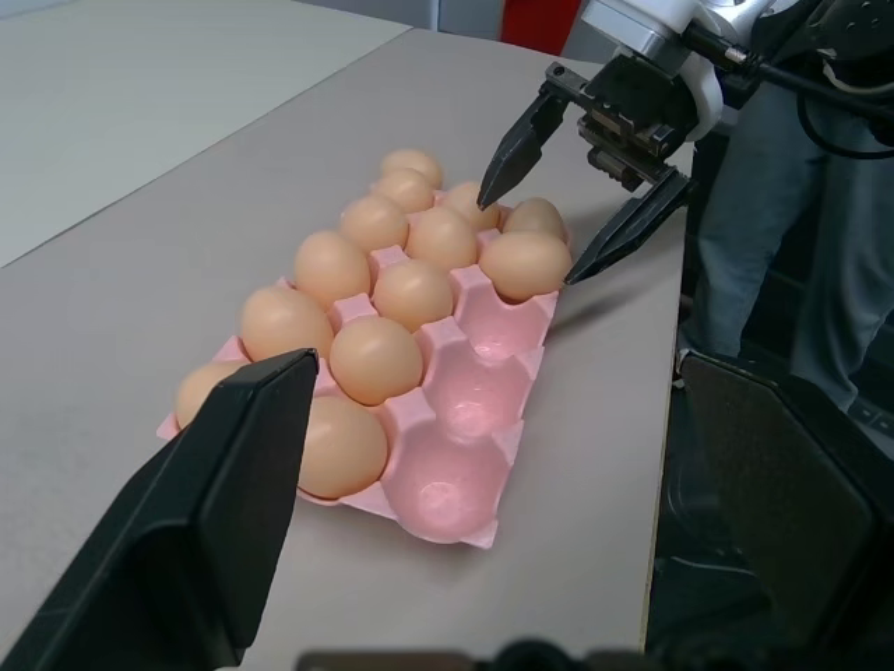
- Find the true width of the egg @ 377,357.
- Just about 3.7 cm.
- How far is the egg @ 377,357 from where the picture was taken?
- That's 22.5 cm.
